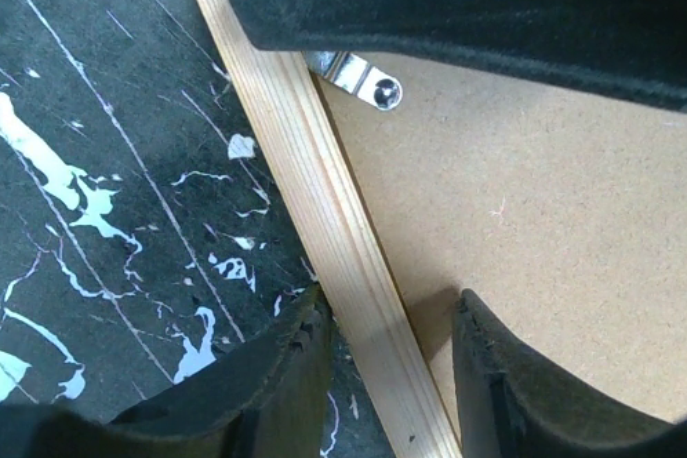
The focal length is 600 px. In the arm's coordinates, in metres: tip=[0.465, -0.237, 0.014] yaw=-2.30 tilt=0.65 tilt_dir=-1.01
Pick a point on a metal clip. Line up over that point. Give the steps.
Metal clip: pixel (337, 66)
Spot straight below the gripper: (388, 298)
Offset right in the image ≈ -0.012 m
Offset up in the image ≈ 0.057 m
Image right, in the arm's axes = (cos(yaw), sin(yaw)) = (cos(-2.30), sin(-2.30)) = (-0.666, -0.746)
Image up, in the arm's axes = (-sin(yaw), cos(yaw)) = (0.746, -0.666)
Move = offset right × image right + offset up × image up = -0.012 × (-0.666, -0.746) + 0.057 × (0.746, -0.666) = (0.051, -0.029) m
New position = tip + move = (0.465, -0.237) + (0.051, -0.029) = (0.516, -0.266) m
Distance to move = √(0.051² + (-0.029)²) = 0.059 m
Lined up before the move (within 0.02 m)? 0.059 ≥ 0.02, so no
